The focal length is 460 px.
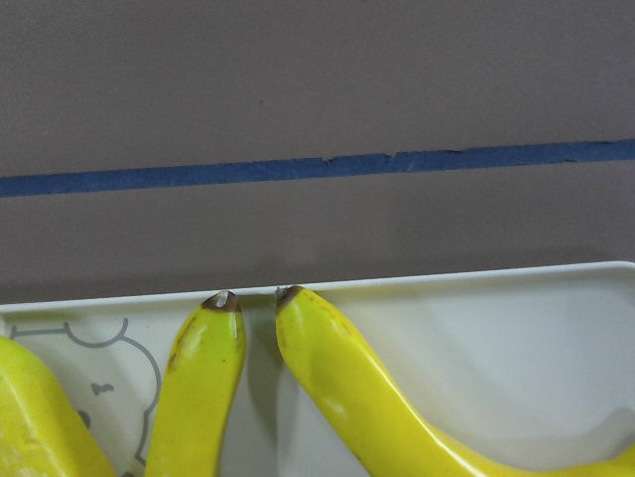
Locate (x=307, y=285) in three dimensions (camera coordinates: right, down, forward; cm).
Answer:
(-0.5, 2.1, 22.0)

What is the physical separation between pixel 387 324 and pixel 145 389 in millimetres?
121

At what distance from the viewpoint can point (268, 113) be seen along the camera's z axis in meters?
0.227

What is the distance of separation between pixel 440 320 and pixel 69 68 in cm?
22.0

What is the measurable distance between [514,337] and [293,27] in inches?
7.32

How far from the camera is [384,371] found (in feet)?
0.635

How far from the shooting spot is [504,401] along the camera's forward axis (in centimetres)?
22.3

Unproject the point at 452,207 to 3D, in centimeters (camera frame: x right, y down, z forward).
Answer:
(6.6, -1.7, 22.6)

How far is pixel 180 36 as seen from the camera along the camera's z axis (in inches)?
8.95

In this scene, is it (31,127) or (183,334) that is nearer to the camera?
(183,334)

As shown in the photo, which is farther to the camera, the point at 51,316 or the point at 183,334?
the point at 51,316

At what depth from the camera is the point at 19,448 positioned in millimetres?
190

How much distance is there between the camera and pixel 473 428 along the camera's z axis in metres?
0.223

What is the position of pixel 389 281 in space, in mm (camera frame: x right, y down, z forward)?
(34, 19, 217)

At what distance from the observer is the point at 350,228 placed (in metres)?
0.226

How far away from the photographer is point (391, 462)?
0.605ft

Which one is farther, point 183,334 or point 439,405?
point 439,405

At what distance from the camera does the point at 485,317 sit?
0.734ft

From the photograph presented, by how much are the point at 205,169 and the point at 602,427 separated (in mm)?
230

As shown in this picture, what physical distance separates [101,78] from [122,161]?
1.68 inches

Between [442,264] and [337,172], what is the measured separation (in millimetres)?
68
